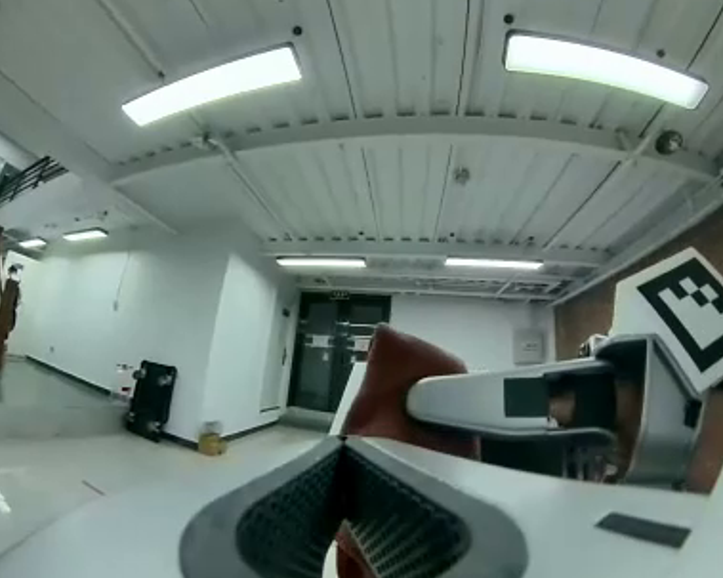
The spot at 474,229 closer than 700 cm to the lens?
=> yes
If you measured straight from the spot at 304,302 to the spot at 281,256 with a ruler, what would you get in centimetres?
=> approximately 192 cm
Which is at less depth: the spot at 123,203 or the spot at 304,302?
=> the spot at 123,203
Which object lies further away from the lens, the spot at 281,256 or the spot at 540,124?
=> the spot at 281,256
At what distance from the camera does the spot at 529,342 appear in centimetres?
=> approximately 474 cm
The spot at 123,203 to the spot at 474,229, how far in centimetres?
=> approximately 433 cm
